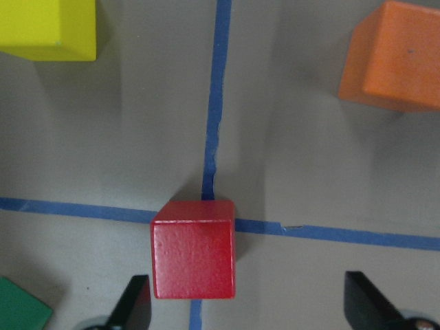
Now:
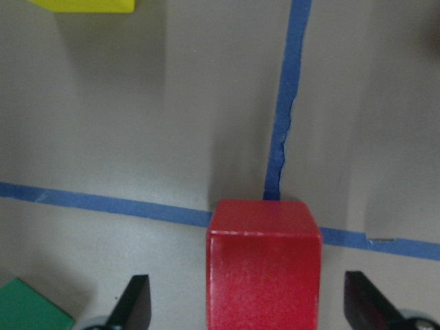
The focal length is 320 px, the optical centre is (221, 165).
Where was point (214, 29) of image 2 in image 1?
[157, 73]
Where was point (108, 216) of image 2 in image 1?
[80, 219]
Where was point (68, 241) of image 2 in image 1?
[47, 242]
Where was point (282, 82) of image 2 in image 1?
[210, 111]
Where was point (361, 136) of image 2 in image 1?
[270, 148]
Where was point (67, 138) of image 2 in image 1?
[44, 158]
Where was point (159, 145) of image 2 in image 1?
[118, 161]
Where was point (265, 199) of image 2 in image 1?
[202, 199]
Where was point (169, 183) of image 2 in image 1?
[128, 191]
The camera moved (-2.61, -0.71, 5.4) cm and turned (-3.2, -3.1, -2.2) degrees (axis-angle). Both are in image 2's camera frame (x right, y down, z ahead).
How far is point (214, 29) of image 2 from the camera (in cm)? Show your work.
In image 1: (157, 73)
Lens distortion: small
Corrected for the turn = (157, 73) rotated by (3.2, 3.1, 2.2) degrees = (178, 52)
Disparity in x = 178 − 214 = -36 px
Pixels from centre = 178 − 221 = -43 px
Depth = (focal length × move right − pixels from centre × move ahead) / disparity = (320 × (-2.61) − (-43) × 5.4) / (-36) = (-835.2 − (-232.2)) / (-36) = -603 / (-36) = 16.8 cm
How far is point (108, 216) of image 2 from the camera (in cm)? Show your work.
In image 1: (80, 219)
Lens distortion: small
Corrected for the turn = (80, 219) rotated by (3.2, 3.1, 2.2) degrees = (100, 195)
Disparity in y = 195 − 216 = -21 px
Pixels from centre = 195 − 165 = 30 px
Depth = (focal length × move down − pixels from centre × move ahead) / disparity = (320 × (-0.71) − 30 × 5.4) / (-21) = (-227.2 − 162) / (-21) = -389.2 / (-21) = 18.5 cm
